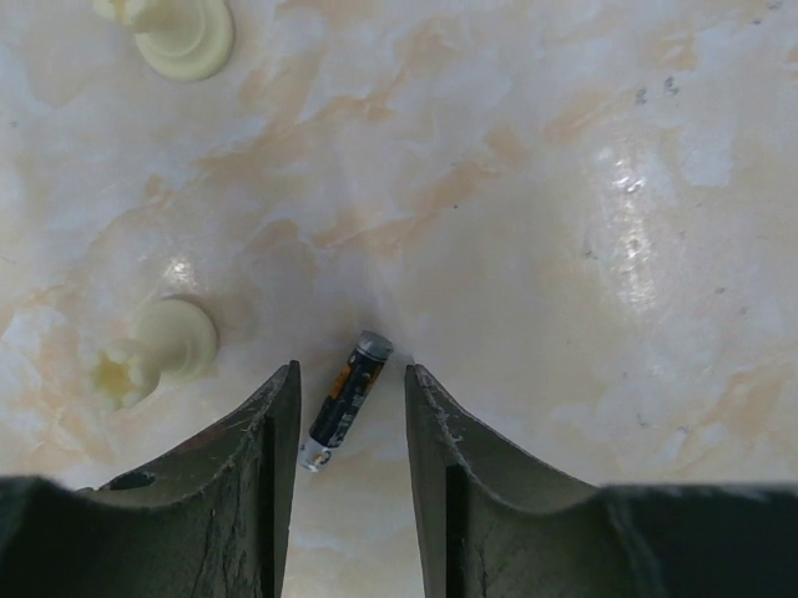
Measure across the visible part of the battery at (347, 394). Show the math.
Actual size ~ 4.5 cm
Opposite edges: (307, 468), (380, 335)
Size in pixels = sqrt((380 - 307)**2 + (468 - 335)**2) = 152 px
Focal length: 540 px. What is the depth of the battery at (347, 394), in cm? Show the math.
Distance from the camera = focal length * actual size / size in pixels = 540 * 4.5 / 152 = 16.0 cm
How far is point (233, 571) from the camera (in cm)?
6.9
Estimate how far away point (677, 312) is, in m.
0.142
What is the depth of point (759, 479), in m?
0.149
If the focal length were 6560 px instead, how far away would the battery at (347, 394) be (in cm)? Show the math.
Distance from the camera = focal length * actual size / size in pixels = 6560 * 4.5 / 152 = 194.2 cm
